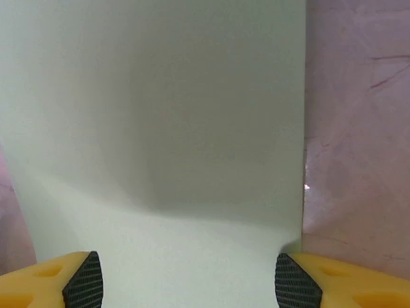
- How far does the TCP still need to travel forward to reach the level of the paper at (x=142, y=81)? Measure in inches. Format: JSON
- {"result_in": 0.6}
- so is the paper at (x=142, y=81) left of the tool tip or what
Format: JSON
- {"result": true}
